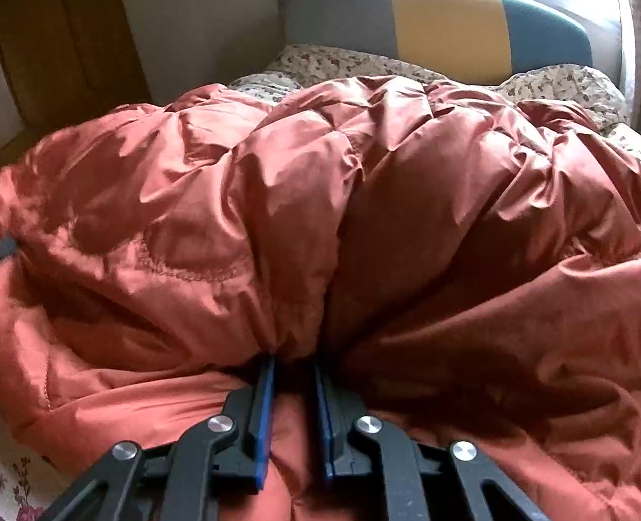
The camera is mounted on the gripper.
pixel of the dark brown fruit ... dark brown fruit not visible
